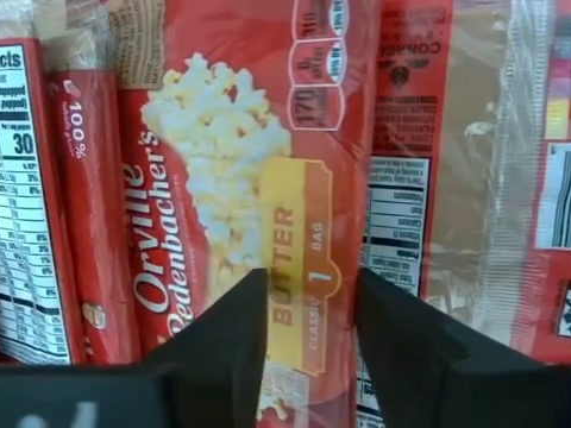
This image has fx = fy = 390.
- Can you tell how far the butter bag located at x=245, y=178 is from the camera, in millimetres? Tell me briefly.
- From the viewpoint of this photo, the butter bag located at x=245, y=178 is 101 millimetres away.
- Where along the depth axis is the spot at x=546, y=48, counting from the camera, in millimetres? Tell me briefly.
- Along the camera's viewing axis, the spot at x=546, y=48 is 96 millimetres out.
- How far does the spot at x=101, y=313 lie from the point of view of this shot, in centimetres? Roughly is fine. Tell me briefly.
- Seen from the camera, the spot at x=101, y=313 lies at a depth of 12 centimetres.
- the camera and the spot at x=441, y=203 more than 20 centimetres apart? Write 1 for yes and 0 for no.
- 0
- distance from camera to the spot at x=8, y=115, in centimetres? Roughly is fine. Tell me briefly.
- The spot at x=8, y=115 lies at roughly 11 centimetres from the camera.
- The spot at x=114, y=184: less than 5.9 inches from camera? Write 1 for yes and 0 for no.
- 1
